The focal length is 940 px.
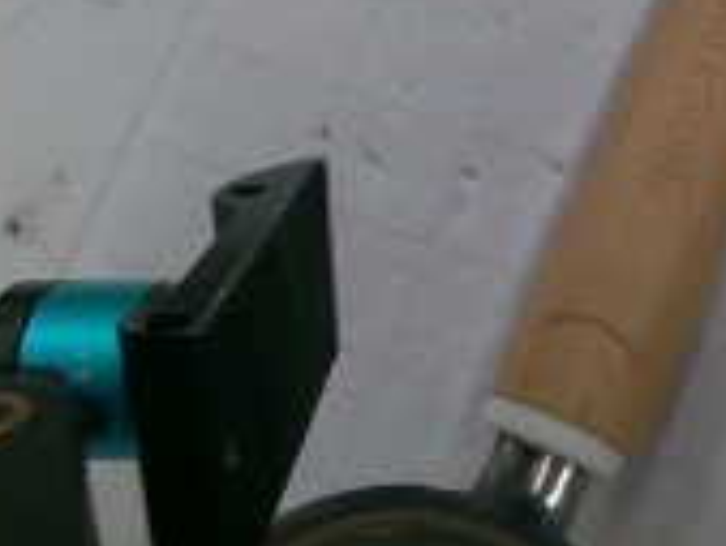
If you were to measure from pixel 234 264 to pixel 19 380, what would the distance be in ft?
0.062

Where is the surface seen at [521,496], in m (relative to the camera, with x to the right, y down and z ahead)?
(0.022, 0.030, 0.128)

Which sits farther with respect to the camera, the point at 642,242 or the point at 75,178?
the point at 75,178

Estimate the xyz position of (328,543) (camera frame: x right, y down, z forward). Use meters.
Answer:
(-0.004, 0.036, 0.132)

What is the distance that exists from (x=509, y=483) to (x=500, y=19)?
0.252 ft

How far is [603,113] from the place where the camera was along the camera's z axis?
0.149m

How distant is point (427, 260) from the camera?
0.149 metres

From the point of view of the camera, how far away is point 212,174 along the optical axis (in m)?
0.159

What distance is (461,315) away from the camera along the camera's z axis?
0.480 feet

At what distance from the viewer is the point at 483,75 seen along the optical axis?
15.4 cm

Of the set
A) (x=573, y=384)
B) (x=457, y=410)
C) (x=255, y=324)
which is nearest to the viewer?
(x=255, y=324)

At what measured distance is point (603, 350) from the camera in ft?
0.400

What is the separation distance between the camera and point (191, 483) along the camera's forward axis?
0.258 feet

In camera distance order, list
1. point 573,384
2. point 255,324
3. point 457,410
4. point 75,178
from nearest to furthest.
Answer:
point 255,324, point 573,384, point 457,410, point 75,178

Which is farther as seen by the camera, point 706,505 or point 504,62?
point 504,62

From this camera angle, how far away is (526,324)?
0.127m

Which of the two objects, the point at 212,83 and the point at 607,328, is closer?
the point at 607,328

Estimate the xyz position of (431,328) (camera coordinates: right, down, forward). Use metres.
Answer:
(0.011, 0.009, 0.147)

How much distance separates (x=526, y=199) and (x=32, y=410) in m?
0.092

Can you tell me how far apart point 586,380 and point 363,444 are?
39mm

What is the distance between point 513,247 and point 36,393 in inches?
3.43

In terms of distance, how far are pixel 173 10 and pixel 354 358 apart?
2.76 inches

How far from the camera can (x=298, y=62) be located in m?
0.161
